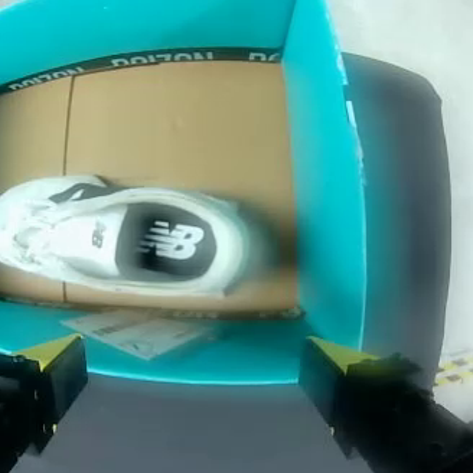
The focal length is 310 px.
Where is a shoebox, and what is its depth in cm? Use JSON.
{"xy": [189, 75], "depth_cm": 30.5}
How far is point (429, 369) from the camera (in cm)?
28.0
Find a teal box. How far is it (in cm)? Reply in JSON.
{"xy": [263, 5], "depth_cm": 20.4}
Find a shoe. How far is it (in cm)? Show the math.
Location: (144, 241)
Edges: (114, 292), (130, 188)
Apparent span = √((130 - 114)² + (292 - 188)²) = 105 px
Actual span ≈ 8.2 cm
Depth = focal length × actual span / apparent span = 310 × 8.2 / 105 = 24.2 cm
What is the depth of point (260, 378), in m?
0.15
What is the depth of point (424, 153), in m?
0.28
